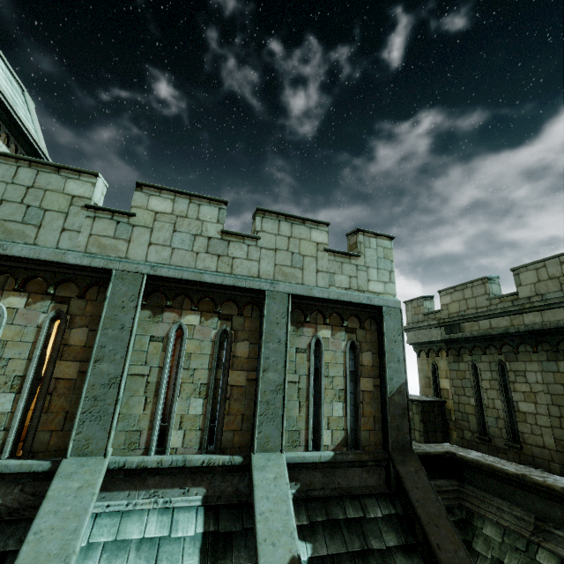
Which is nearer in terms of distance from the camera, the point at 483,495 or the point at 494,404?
the point at 483,495

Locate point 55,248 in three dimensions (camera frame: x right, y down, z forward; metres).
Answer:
(-4.46, -0.67, 5.57)

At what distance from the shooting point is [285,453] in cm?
591

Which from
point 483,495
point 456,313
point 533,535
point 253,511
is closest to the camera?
point 253,511

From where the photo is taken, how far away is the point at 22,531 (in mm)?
4305

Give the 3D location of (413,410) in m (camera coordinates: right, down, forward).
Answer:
(5.22, 5.08, 11.17)

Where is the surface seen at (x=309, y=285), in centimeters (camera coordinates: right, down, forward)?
(69, 8, 702)

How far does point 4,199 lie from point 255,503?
740cm

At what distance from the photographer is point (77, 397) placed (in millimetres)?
5195

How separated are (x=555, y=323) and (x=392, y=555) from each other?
7.36m

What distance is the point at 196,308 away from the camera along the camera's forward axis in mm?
6195

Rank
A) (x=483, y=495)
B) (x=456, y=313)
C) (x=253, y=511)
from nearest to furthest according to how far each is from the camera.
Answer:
(x=253, y=511) < (x=483, y=495) < (x=456, y=313)

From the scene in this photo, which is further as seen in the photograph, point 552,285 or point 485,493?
point 552,285

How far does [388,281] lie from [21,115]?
14.1 meters

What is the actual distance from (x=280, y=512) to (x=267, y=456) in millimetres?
940

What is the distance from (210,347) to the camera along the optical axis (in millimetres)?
6121

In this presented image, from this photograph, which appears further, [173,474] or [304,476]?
[304,476]

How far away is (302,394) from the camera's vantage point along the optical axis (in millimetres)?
6441

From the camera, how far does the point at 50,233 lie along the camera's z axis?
5.61 meters

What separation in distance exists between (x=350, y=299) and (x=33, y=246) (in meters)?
6.90

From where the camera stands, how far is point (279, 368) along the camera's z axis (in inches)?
244

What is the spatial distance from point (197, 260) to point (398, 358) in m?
5.49

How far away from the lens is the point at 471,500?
6352mm
